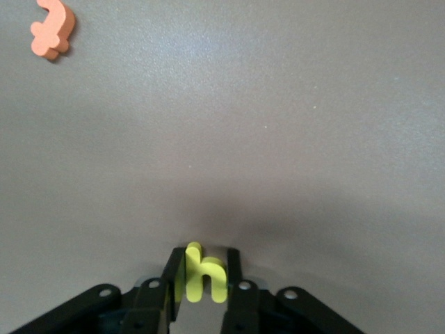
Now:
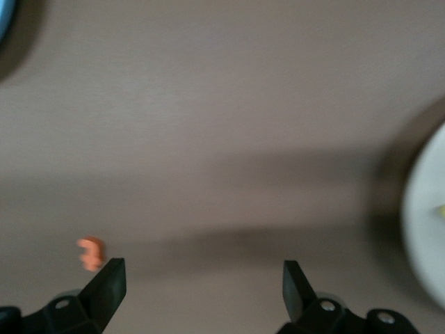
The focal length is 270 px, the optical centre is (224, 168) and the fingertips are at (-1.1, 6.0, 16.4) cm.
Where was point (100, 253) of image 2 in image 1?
[69, 31]
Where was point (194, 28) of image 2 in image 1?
out of view
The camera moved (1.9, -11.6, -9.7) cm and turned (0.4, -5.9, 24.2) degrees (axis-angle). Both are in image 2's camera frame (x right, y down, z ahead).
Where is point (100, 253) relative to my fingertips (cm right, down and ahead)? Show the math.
Match in image 1: (69, 31)
Lens distortion: small
Corrected for the turn = (69, 31) rotated by (-0.4, 5.9, -24.2) degrees = (65, 107)
Parallax in y = 107 - 253 = -146 px
Pixels from centre = 107 - 168 = -61 px
Depth = (focal length · move down - pixels from centre · move ahead) / parallax = (270 · (-11.6) - (-61) · (-9.7)) / (-146) = (-3132 - 591.7) / (-146) = -3723.7 / (-146) = 25.5 cm
Right of the camera = (x - centre x) · depth / focal length = (100 - 224) · 25.5 / 270 = -11.7 cm
Down from the camera = (y - centre y) · depth / focal length = (253 - 168) · 25.5 / 270 = 8.0 cm
From the fingertips = (right, down, depth) - fingertips = (-11.7, 8.0, 25.5) - (-1.1, 6.0, 16.4) = (-10.6, 2.0, 9.1) cm
If I closed now, would that point be between the fingertips? no
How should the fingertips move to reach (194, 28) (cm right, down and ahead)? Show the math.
Match in image 1: out of view, so can't triangulate
Depth by eye ≈ 21.7 cm
Right of the camera = (x - centre x) · depth / focal length = (194 - 224) · 21.7 / 270 = -2.4 cm
Down from the camera = (y - centre y) · depth / focal length = (28 - 168) · 21.7 / 270 = -11.3 cm
From the fingertips = (right, down, depth) - fingertips = (-2.4, -11.3, 21.7) - (-1.1, 6.0, 16.4) = (-1.3, -17.3, 5.3) cm
If I closed now, would that point be between the fingertips? no
